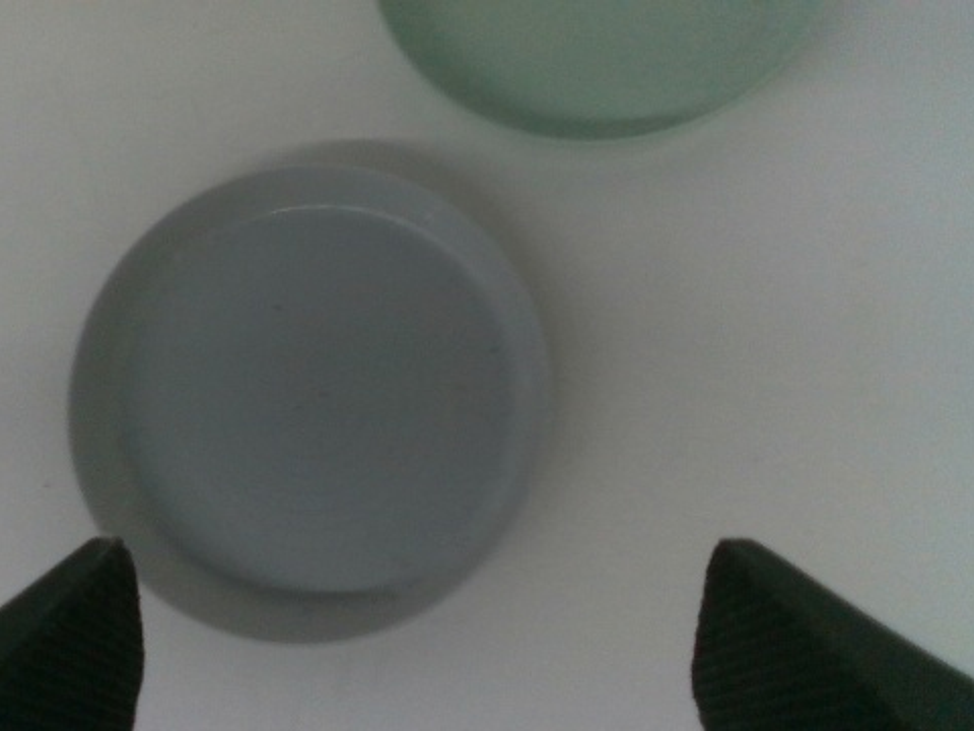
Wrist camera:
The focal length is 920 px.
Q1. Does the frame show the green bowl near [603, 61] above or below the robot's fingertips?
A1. above

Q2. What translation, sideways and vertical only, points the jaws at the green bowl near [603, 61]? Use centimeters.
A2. right 8.7, then up 5.6

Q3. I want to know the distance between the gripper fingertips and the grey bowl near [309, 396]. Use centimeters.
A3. 24.3

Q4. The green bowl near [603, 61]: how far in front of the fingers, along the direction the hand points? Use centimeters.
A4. 29.5

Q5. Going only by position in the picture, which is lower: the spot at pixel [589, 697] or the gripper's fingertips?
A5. the spot at pixel [589, 697]

